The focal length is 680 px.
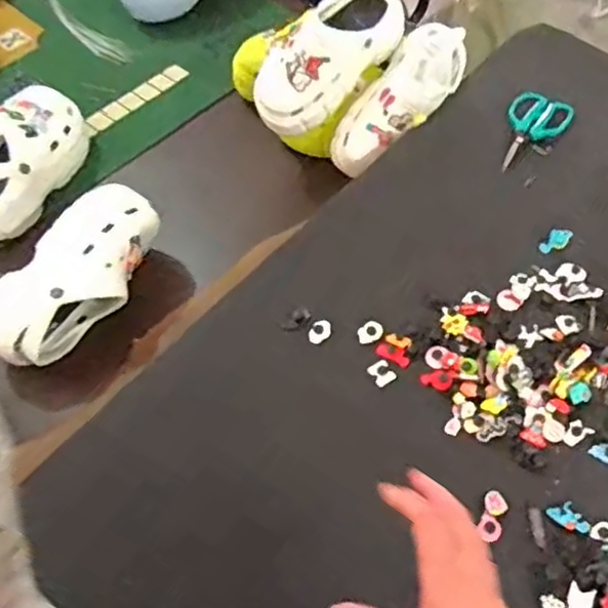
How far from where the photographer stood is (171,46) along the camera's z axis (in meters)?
1.153

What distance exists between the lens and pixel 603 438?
2.151ft

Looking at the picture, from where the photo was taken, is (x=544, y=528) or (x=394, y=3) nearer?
(x=544, y=528)

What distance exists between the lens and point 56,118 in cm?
103.1

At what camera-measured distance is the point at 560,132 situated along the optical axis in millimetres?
882

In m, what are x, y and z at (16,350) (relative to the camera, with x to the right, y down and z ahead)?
(-0.325, 0.053, 0.849)

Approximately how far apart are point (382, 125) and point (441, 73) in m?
0.117

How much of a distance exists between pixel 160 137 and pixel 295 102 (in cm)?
26.9

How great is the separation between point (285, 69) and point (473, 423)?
54.3 cm

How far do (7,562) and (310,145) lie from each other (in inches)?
26.67

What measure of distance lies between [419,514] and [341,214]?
439 mm

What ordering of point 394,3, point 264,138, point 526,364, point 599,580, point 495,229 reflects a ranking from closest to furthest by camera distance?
1. point 599,580
2. point 526,364
3. point 495,229
4. point 394,3
5. point 264,138

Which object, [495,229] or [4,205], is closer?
[495,229]

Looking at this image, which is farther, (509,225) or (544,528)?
(509,225)

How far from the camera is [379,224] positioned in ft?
2.667

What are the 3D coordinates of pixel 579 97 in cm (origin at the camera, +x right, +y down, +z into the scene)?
(38.5, -28.8, 90.1)

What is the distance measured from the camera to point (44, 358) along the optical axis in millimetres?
880

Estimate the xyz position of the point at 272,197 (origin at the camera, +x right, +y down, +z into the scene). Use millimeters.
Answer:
(-44, -167, 1082)

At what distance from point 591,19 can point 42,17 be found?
174.9 centimetres

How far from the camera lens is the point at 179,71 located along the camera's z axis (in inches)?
45.74

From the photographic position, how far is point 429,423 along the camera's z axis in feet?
2.307

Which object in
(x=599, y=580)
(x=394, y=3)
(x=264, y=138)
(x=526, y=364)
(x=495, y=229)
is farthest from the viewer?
(x=264, y=138)

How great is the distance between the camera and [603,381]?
0.678 metres
